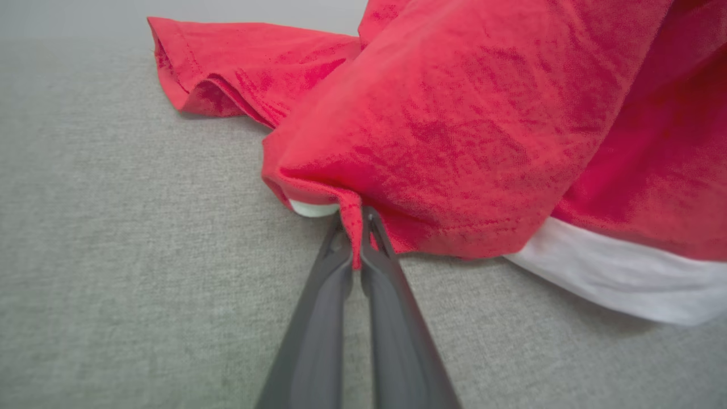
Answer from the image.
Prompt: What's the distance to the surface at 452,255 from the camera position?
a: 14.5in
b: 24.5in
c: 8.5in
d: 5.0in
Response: d

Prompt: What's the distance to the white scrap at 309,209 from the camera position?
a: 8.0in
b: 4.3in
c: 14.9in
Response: b

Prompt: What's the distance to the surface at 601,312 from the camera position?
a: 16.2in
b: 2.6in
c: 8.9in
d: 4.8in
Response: d

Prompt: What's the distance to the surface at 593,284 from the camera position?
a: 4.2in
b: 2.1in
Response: a

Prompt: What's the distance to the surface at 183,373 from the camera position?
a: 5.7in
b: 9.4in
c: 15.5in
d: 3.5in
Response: d

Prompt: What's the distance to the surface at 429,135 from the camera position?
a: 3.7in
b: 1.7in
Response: a

